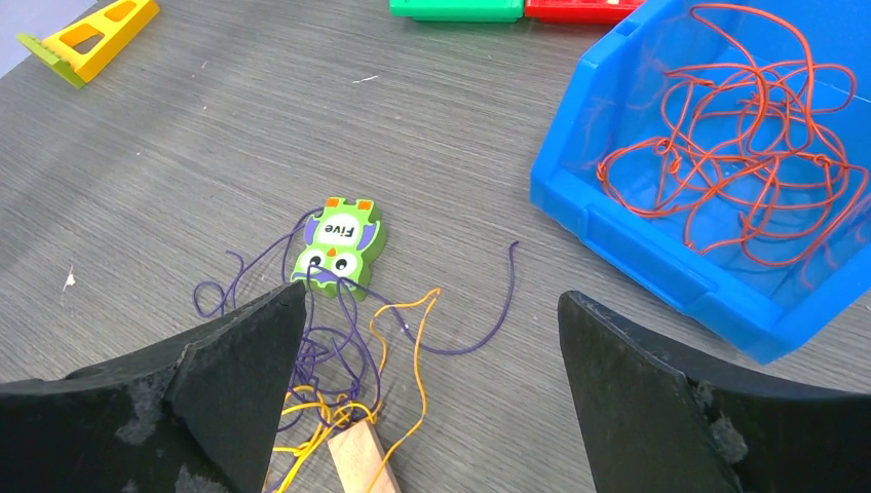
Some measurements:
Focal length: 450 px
Would pulling the blue bin at (763, 305) to the left bring it closer to the centre of the photo? yes
To set a sponge in the opposite half of the image from the part of the blue bin at (763, 305), should the robot put it in the left or right half? left
Trimming the picture strip by strip from its top, does the wooden block at (354, 446) survive longer than the green owl block at (346, 235)? yes
